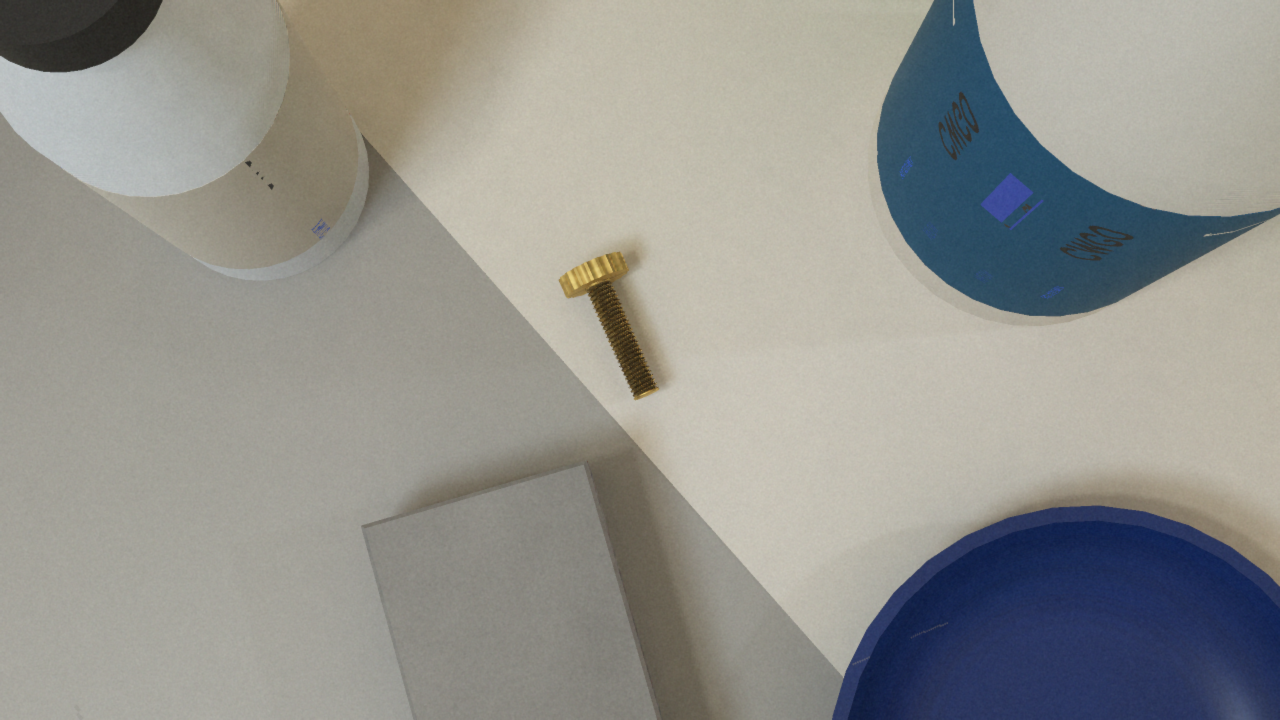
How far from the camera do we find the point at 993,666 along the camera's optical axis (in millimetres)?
354

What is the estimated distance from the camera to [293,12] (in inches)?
14.72

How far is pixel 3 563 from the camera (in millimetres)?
361

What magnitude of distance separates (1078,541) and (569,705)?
0.352ft

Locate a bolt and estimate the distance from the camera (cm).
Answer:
(612, 316), 35.7 cm

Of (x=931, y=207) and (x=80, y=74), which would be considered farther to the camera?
(x=931, y=207)

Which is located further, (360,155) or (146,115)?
(360,155)

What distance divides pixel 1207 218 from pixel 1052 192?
24mm

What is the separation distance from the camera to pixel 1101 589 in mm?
353

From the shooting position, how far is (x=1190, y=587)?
348mm

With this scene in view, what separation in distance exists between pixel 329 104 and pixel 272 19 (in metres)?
0.050

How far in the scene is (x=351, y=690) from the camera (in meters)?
0.358

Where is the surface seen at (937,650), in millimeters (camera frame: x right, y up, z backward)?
(61, -59, -351)

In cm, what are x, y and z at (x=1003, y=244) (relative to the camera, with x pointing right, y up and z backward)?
(6.4, 2.0, -30.4)

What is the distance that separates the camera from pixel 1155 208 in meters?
0.250

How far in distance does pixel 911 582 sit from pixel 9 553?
0.187 meters

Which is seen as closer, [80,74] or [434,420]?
[80,74]

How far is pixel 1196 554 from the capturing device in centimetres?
34.2
